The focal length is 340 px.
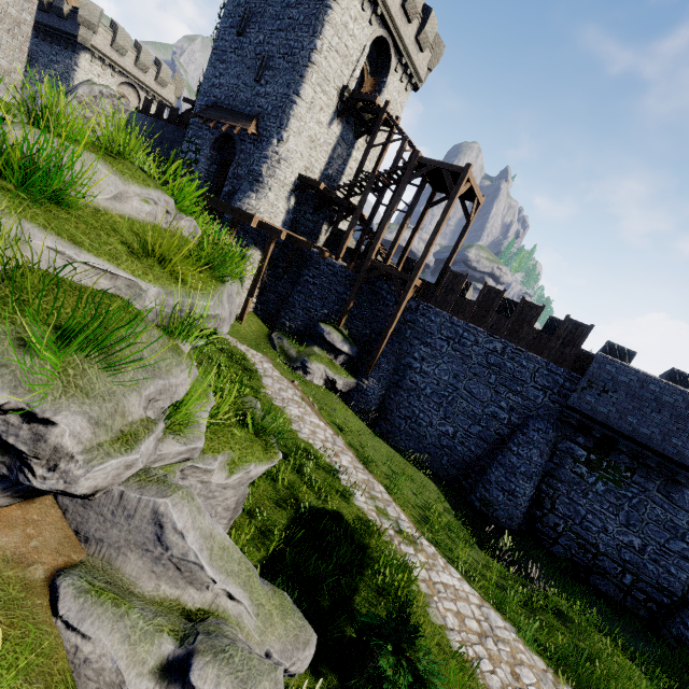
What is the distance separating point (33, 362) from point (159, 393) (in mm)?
1074

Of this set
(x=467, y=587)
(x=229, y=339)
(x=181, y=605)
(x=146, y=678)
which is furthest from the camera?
(x=229, y=339)

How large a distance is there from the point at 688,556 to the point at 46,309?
20888mm

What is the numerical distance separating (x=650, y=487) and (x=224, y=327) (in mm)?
17782

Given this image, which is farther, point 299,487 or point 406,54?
point 406,54

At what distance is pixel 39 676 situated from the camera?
2.25 meters

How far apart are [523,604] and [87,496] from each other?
1118cm

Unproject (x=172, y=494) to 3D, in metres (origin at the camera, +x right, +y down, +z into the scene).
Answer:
(-1.47, 1.29, 2.96)

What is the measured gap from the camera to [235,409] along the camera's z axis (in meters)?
5.93

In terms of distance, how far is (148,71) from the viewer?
3594cm

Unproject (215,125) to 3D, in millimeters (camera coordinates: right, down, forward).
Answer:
(-8601, -14646, 23031)

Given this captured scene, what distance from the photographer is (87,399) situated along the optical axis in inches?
97.0

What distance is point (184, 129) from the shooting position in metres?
27.8

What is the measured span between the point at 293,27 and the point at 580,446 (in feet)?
87.9

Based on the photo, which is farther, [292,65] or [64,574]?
[292,65]

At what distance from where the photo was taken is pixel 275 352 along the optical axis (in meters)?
20.0

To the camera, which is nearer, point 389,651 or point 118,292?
point 118,292

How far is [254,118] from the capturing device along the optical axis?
20.7 meters

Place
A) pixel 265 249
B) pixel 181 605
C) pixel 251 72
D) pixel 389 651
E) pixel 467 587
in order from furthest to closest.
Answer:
pixel 251 72
pixel 265 249
pixel 467 587
pixel 389 651
pixel 181 605

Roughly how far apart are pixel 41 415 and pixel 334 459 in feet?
29.7

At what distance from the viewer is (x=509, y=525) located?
50.7ft

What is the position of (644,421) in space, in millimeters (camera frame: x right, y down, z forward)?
(12062, 3097, 13859)

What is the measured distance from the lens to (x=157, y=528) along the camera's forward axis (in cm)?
292
